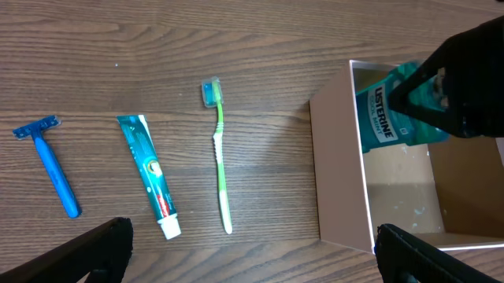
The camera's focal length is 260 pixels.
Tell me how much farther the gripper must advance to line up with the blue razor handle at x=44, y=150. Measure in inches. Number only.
6.2
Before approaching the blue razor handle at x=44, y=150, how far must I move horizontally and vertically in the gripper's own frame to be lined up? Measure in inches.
left by 8.3 / down by 1.9
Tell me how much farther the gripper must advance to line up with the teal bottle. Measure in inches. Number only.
6.0
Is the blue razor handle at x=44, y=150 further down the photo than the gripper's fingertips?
no
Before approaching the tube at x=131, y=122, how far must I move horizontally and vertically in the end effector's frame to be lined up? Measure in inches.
left by 5.3 / down by 1.3
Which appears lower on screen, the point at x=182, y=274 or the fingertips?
the point at x=182, y=274
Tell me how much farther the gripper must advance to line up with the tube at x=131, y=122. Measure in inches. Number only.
7.7
